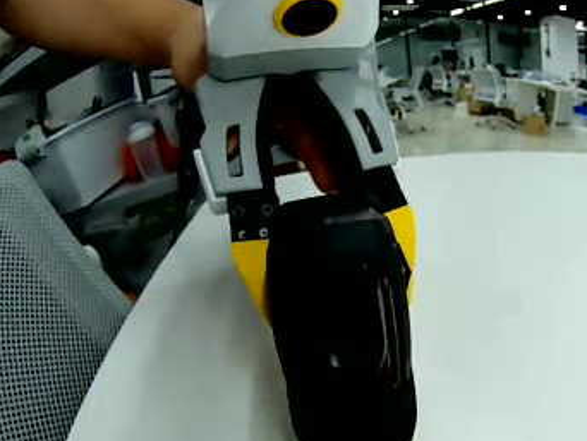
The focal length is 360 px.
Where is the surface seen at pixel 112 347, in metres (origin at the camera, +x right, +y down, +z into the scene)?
(-0.128, 0.080, 0.217)

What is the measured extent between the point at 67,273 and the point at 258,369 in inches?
7.01

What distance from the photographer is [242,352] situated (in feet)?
0.613

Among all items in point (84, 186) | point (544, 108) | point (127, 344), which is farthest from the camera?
point (544, 108)

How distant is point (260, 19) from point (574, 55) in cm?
591.9

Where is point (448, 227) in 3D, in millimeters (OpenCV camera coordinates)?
(121, 3, 267)

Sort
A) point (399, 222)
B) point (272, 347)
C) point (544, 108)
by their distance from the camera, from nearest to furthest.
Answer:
point (399, 222) → point (272, 347) → point (544, 108)

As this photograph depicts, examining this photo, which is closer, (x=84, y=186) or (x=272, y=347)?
(x=272, y=347)

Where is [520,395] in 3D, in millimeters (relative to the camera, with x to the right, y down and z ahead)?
(95, 73, 119)

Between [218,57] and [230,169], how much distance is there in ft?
0.179

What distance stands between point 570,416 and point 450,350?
0.222 ft

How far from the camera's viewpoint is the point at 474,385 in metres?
0.132

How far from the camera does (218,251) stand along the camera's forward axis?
12.63 inches

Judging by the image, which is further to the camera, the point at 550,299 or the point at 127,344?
the point at 127,344

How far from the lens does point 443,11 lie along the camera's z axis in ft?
15.390

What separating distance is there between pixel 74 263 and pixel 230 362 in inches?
6.55

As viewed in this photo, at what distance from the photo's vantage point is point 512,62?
4.568 m

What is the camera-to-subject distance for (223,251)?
0.319 meters

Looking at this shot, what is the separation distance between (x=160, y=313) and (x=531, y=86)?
4655mm

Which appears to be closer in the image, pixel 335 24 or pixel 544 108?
pixel 335 24

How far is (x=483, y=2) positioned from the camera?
14.399ft

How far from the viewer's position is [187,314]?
23.4 cm

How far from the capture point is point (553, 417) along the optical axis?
0.103m
